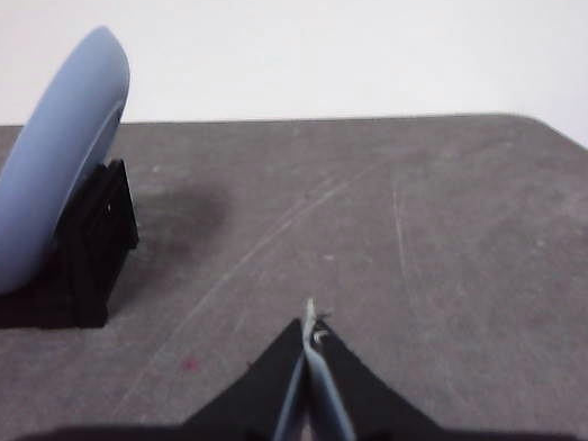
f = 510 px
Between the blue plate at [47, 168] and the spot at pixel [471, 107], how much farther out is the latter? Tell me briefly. Something like 50 cm.
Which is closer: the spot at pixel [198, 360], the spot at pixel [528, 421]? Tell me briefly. The closer one is the spot at pixel [528, 421].
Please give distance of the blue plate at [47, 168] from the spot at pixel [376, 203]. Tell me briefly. Estimated: 32 cm.
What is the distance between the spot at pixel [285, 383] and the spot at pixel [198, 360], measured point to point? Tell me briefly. Looks like 24 cm.
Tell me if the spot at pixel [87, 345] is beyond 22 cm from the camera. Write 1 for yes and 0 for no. 1
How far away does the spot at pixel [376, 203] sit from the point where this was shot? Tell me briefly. Approximately 51 cm.
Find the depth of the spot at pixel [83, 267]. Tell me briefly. 33 cm.
